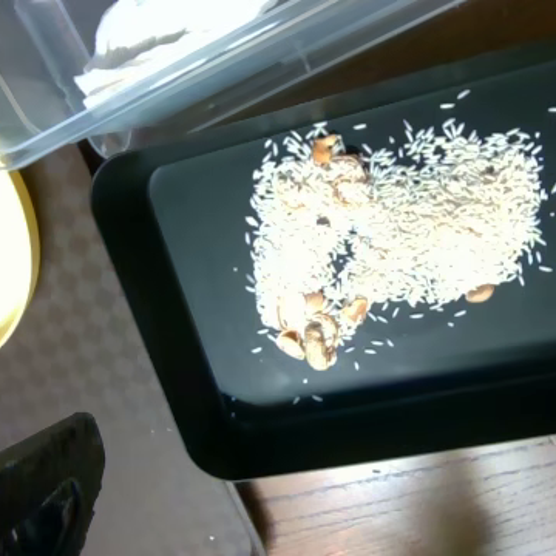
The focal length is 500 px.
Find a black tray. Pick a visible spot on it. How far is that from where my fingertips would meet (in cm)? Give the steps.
Where the fingertips would meet: pixel (341, 459), depth ≈ 9.5 cm
Black tray: pixel (538, 369), depth ≈ 28.7 cm
Forward = object depth - fingertip depth = 28.7 - 9.5 = 19.2 cm
Right of the fingertips ≈ 11.2 cm
Down from the fingertips ≈ 1.9 cm
Straight-line distance = sqrt(forward^2 + right^2 + down^2) = sqrt(19.2^2 + 11.2^2 + 1.9^2) = 22.3 cm
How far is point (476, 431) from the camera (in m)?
0.272
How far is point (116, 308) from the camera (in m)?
0.302
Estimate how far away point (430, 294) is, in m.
0.278
